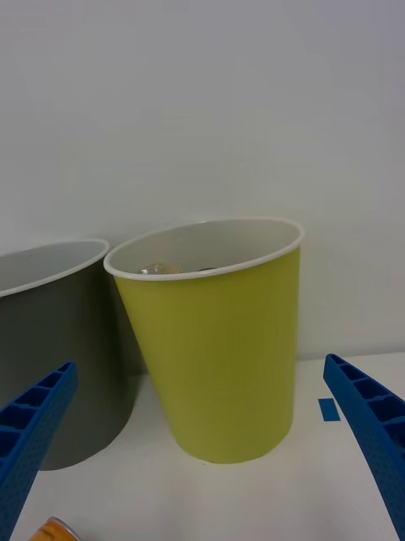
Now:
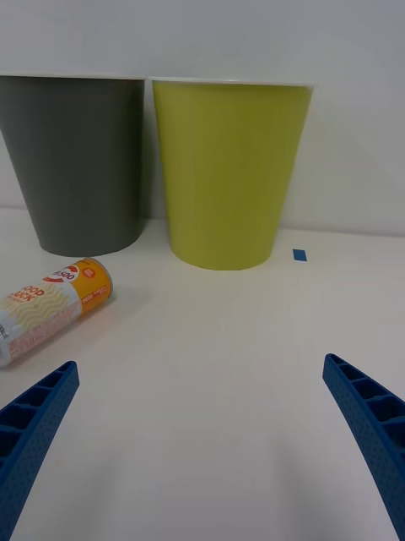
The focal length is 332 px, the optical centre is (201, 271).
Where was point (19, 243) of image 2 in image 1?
out of view
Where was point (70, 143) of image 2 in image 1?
[22, 353]
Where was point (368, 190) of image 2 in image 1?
[390, 304]
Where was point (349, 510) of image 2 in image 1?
out of view
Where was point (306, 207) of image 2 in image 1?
[321, 333]
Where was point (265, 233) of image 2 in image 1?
[280, 404]
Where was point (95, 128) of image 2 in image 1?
[49, 330]
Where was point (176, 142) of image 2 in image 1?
[147, 333]
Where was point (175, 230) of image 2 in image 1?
[169, 415]
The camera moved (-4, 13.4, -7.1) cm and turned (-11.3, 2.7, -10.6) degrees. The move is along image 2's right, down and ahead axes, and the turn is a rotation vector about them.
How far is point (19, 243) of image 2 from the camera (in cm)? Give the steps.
Same point in image 1: out of view, so can't triangulate
Estimated depth ≈ 51.2 cm
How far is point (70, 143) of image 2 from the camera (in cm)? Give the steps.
Same point in image 1: (22, 353)
Lens distortion: small
Without the rotation = (22, 353) rotated by (11.3, -2.7, 10.6) degrees = (-1, 252)
Parallax in y = 252 - 143 = 109 px
Pixels from centre = 252 - 271 = -19 px
Depth = (focal length · move down - pixels from centre · move ahead) / parallax = (332 · 13.4 - (-19) · (-7.1)) / 109 = (4448.8 - 134.9) / 109 = 4313.9 / 109 = 39.6 cm
